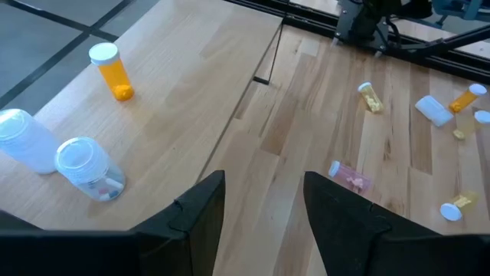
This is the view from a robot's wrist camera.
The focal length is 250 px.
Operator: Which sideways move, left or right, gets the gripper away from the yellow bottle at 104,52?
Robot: right
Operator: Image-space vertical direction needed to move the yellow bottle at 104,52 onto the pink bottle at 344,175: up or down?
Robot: down
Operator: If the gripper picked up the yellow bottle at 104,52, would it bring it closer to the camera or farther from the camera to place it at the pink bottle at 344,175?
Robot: farther
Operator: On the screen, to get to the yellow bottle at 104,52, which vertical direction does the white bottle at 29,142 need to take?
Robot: up
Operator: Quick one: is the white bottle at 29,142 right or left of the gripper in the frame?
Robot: left
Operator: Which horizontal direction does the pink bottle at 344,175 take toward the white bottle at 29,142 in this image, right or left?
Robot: left
